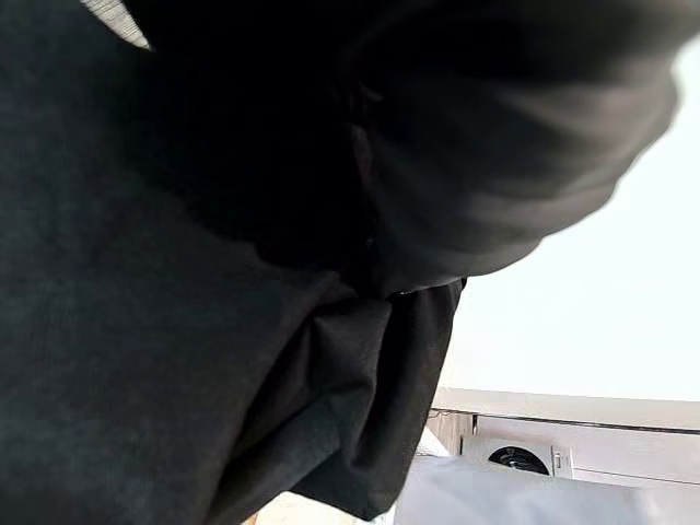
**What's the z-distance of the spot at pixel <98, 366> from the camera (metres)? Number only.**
0.067

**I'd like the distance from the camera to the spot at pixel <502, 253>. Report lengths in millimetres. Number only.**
76

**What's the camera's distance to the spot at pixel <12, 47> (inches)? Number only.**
2.6

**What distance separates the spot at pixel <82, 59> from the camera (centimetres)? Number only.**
7.2

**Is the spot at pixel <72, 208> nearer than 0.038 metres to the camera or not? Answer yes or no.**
no

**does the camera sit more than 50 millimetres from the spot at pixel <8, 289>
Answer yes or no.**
yes

